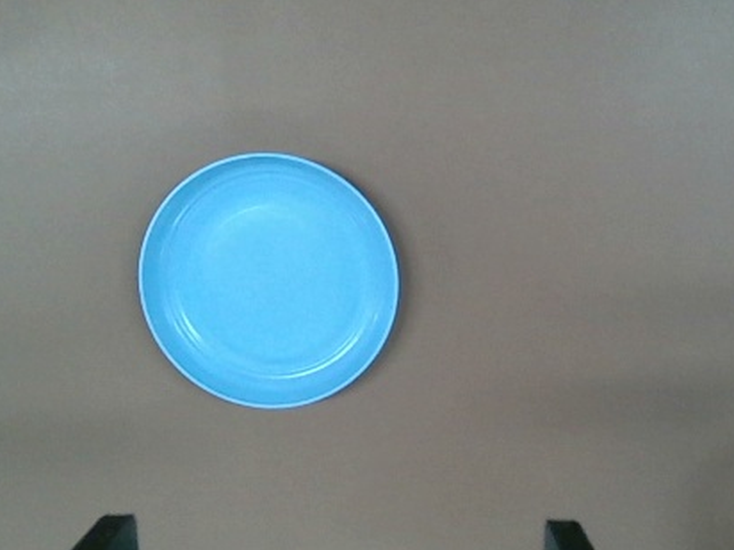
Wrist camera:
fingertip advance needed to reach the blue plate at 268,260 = 387 mm
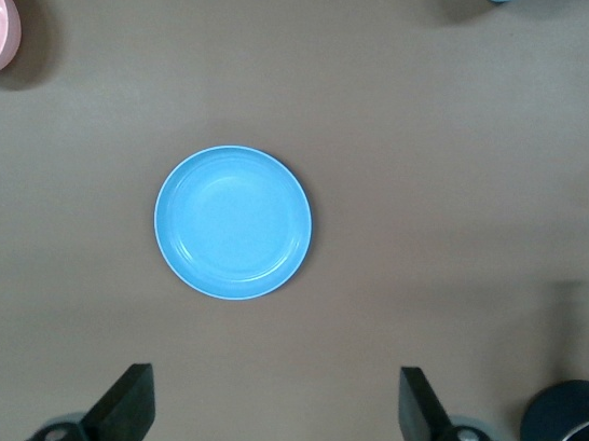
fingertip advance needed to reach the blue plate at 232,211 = 388 mm
